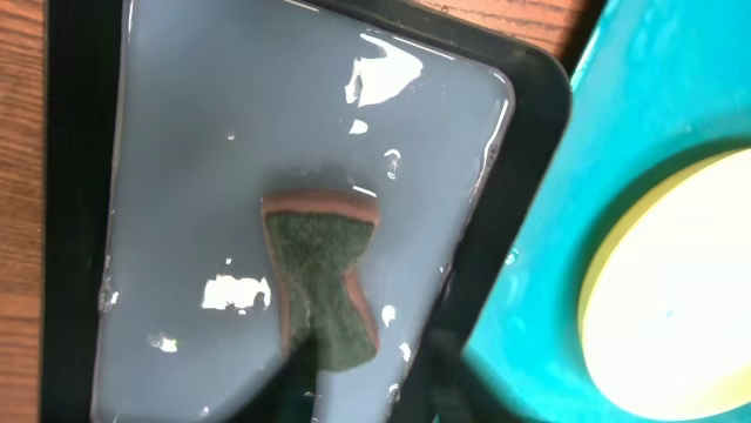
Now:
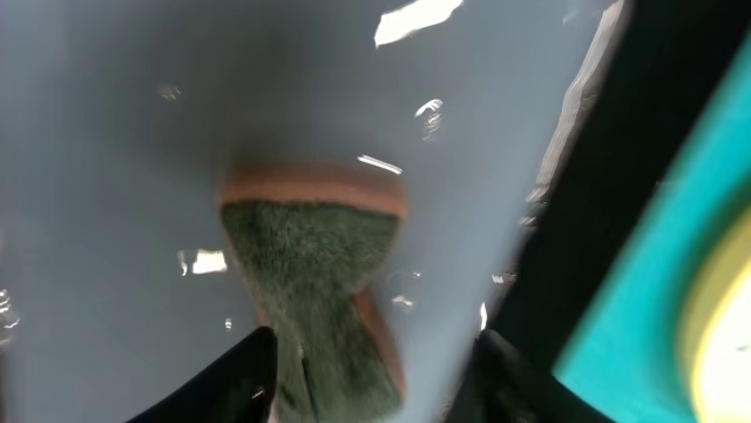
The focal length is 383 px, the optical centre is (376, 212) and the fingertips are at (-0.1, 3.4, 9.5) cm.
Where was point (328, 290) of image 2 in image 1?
[329, 268]
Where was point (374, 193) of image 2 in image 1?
[359, 208]
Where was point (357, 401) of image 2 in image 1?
[345, 348]
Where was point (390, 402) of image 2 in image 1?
[364, 353]
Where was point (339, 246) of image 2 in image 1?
[336, 240]
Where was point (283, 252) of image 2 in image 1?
[301, 243]
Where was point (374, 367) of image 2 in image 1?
[357, 325]
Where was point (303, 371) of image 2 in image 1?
[309, 325]
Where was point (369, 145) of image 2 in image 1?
[354, 177]
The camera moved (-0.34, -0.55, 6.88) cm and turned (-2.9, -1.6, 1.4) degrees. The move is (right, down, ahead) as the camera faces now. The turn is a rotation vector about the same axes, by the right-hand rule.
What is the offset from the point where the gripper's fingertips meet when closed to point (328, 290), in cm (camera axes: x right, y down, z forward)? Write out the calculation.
In image 1: (329, 268)
Lens distortion: small
Without the rotation = (329, 268) rotated by (2.9, 1.6, -1.4) degrees = (341, 249)
Shift in y = 249 - 290 = -41 px
Pixels from centre = 249 - 212 = 37 px
Depth = (focal length * move down - pixels from centre * move ahead) / shift = (383 * (-0.55) - 37 * 6.88) / (-41) = (-210.65 - 254.56) / (-41) = -465.21 / (-41) = 11.3 cm
Right of the camera = (x - centre x) * depth / focal length = (328 - 376) * 11.3 / 383 = -1.4 cm
Down from the camera = (y - centre y) * depth / focal length = (290 - 212) * 11.3 / 383 = 2.3 cm
Offset = (right, down, depth) - fingertips = (-1.4, 2.3, 11.3) - (-0.1, 3.4, 9.5) = (-1.3, -1.1, 1.8) cm
Between the fingers? no
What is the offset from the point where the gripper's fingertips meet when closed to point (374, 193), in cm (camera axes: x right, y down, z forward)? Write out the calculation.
In image 1: (359, 208)
Lens distortion: small
Without the rotation = (359, 208) rotated by (2.9, 1.6, -1.4) degrees = (369, 189)
Shift in x = 369 - 374 = -5 px, too small to triangulate
Depth by eye ~ 12.2 cm
Right of the camera = (x - centre x) * depth / focal length = (374 - 376) * 12.2 / 383 = -0.1 cm
Down from the camera = (y - centre y) * depth / focal length = (193 - 212) * 12.2 / 383 = -0.6 cm
Offset = (right, down, depth) - fingertips = (-0.1, -0.6, 12.2) - (-0.1, 3.4, 9.5) = (0.0, -4.0, 2.7) cm
Between the fingers? no
